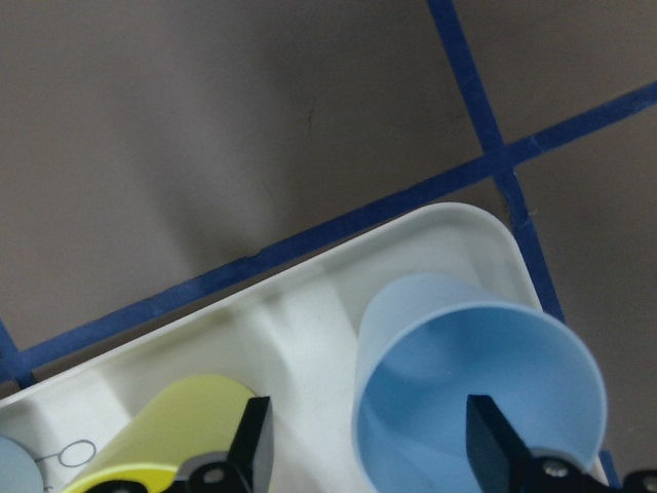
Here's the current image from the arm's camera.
I'd like the distance from the camera to the spot at [451, 454]. A rough figure will do. Answer in a sentence.
The camera is 18 cm from the spot at [451, 454].

For this image, determine the depth of the spot at [335, 365]. A rough figure will do. Answer in a sentence.
I'd say 22 cm.

camera to the spot at [526, 32] distance pls
A rough figure will do. Tell me briefly.
20 cm.

How far from the camera would you say the spot at [499, 255] is? A rough figure will do. Tell me briefly.
Roughly 21 cm.

What depth does the camera see the spot at [530, 334] at? A rough figure will do. Tell me briefly.
Roughly 17 cm from the viewpoint.

Determine whether the spot at [488, 433] or the spot at [461, 159] is closer to the camera. Answer in a sentence.
The spot at [488, 433] is nearer.

